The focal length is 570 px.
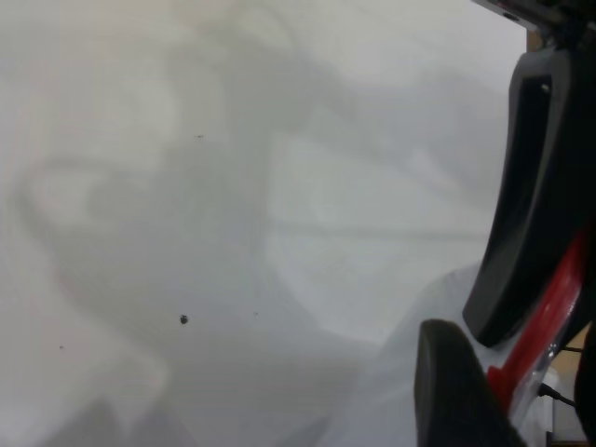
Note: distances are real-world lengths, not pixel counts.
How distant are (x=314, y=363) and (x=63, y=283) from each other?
0.140 meters

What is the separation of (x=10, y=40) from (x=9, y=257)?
0.119 metres

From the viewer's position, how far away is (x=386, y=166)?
0.417 metres

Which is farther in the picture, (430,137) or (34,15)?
(430,137)

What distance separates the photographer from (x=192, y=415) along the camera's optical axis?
27.6 centimetres

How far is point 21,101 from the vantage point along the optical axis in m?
0.287

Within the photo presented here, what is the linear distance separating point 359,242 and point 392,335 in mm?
63

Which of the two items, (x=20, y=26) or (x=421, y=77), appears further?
(x=421, y=77)

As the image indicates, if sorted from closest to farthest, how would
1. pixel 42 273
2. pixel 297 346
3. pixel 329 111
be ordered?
pixel 42 273 < pixel 297 346 < pixel 329 111

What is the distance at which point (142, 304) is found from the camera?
28.1 cm

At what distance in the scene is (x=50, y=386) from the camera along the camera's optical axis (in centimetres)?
24.7

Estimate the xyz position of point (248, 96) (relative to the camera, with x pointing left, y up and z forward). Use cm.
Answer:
(3.6, 8.7, 37.0)

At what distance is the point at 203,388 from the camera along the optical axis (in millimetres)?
284

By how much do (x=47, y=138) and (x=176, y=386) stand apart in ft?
0.455

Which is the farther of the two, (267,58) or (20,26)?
(267,58)

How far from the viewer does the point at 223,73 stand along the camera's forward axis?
1.202ft

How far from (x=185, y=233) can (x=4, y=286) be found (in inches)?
3.58

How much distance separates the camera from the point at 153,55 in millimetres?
342

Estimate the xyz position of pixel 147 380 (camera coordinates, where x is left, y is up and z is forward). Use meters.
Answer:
(0.074, -0.071, 0.270)

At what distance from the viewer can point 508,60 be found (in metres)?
0.576

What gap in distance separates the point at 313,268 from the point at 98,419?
14.7 cm

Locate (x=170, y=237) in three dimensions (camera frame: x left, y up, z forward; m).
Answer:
(0.071, -0.004, 0.302)

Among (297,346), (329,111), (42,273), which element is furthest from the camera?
(329,111)
